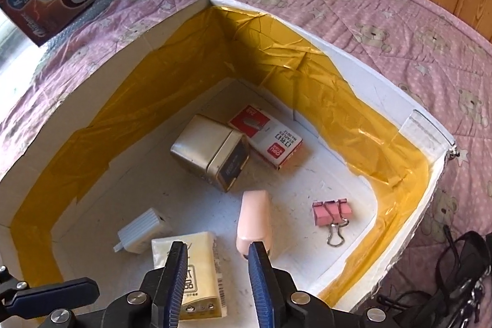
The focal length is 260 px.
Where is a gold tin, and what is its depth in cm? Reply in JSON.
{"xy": [210, 151], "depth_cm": 21.1}
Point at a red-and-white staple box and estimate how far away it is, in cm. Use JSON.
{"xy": [272, 140], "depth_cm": 23.6}
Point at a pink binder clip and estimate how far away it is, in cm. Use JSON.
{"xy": [332, 215], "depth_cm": 20.3}
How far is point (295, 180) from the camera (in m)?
0.233
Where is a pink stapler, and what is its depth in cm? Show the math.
Position in the image: (254, 221)
Opposite edges: (237, 223), (270, 223)
Apparent size = 270 - 237 = 33 px
Physical size: about 2.5 cm
Distance from the camera = focal length * physical size / apparent size = 260 * 2.5 / 33 = 19.7 cm
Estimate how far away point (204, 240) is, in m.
0.209
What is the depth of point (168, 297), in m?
0.080
